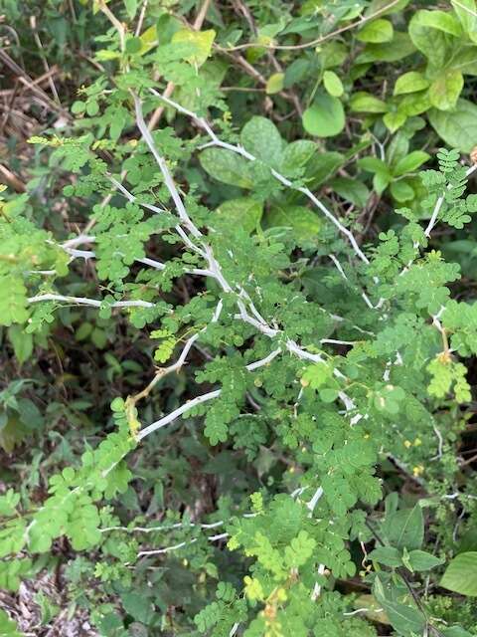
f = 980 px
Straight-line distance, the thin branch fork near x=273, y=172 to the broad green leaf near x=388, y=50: 23 centimetres.
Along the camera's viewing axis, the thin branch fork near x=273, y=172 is 96 centimetres out.
